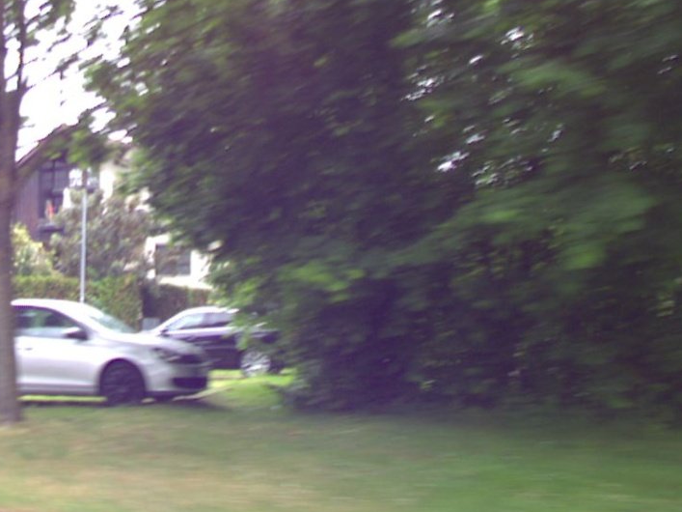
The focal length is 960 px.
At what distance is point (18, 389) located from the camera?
12.3 m

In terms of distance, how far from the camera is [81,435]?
9218 mm

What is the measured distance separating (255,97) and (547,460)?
4.63 metres

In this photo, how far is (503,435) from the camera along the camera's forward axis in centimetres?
1033

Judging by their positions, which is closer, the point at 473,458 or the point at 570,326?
the point at 473,458

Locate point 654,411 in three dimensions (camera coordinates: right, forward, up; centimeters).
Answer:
(336, 1192, -169)

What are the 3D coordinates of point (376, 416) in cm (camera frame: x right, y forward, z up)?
(38, 1177, -185)

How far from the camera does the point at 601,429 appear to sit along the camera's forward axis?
11.2 metres

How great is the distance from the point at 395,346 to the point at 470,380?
3.40 ft

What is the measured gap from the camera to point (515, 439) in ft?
33.4

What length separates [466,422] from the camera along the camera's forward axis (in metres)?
11.5

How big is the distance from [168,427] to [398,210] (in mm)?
3670

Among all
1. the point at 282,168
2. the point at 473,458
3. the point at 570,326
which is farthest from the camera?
the point at 570,326

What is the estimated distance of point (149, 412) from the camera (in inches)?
432

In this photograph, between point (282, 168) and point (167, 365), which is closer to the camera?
point (282, 168)

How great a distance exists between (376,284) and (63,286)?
27306mm

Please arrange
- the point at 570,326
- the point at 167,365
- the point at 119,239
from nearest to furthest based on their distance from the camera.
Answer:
the point at 167,365, the point at 570,326, the point at 119,239

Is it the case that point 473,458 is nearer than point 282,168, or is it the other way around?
point 473,458

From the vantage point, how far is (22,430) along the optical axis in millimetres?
9510

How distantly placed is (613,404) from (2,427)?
6.87 metres

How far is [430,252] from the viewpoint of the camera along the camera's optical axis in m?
10.3

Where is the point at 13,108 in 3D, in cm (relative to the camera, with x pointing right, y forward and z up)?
(-340, 972, 153)

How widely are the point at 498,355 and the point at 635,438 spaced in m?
1.97
